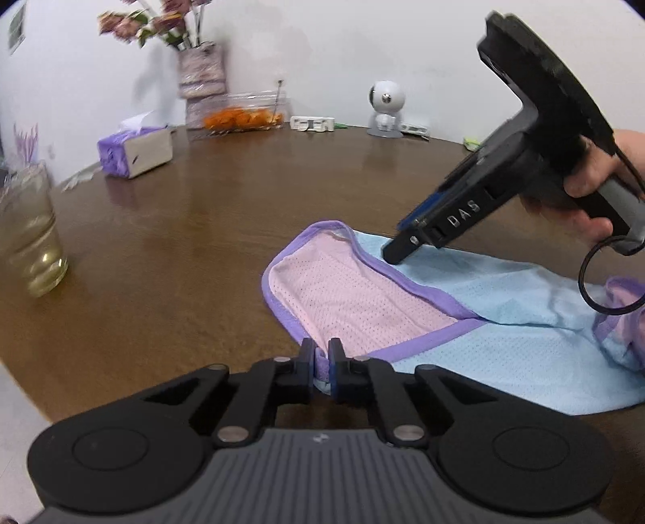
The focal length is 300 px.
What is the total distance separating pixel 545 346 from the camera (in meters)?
0.169

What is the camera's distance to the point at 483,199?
0.164 m

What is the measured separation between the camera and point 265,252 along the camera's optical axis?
0.846 feet

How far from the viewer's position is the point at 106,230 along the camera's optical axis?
0.950ft

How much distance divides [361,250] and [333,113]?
0.624 meters

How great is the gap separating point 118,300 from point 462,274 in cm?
28.4

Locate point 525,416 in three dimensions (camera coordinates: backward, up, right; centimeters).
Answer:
(-5.7, -3.7, 5.1)

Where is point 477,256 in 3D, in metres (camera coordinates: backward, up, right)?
(-0.251, 0.013, 0.142)

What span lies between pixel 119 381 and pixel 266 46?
83.8 cm

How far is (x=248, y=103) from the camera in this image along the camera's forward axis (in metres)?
0.702

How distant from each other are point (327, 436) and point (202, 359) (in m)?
0.134

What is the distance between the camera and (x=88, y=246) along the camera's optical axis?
0.263m

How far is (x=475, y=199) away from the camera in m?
0.168

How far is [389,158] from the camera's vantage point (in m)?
0.493

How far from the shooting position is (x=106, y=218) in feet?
1.021

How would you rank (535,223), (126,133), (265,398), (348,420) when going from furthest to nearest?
(126,133), (535,223), (348,420), (265,398)

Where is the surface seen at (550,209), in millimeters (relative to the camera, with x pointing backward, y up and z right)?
(-166, 44, 162)

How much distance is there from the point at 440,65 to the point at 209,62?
0.592 metres

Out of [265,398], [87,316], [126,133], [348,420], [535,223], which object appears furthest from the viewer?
[126,133]

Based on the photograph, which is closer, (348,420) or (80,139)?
(348,420)

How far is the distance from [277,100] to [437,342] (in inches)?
29.70

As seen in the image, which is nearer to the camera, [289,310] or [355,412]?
[355,412]

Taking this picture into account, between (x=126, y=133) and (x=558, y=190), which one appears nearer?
(x=558, y=190)
